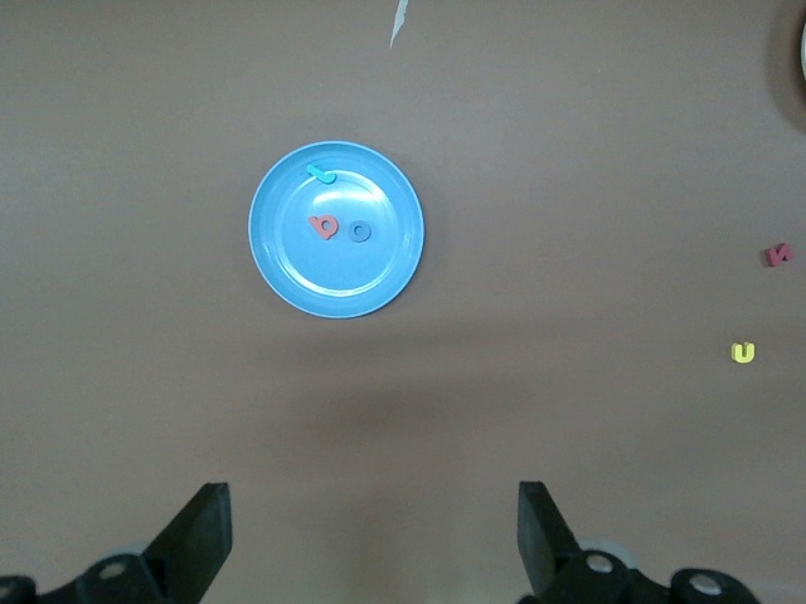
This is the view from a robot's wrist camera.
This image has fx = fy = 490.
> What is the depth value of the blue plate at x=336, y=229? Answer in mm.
around 566 millimetres
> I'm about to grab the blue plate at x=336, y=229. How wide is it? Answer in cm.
around 19.6 centimetres
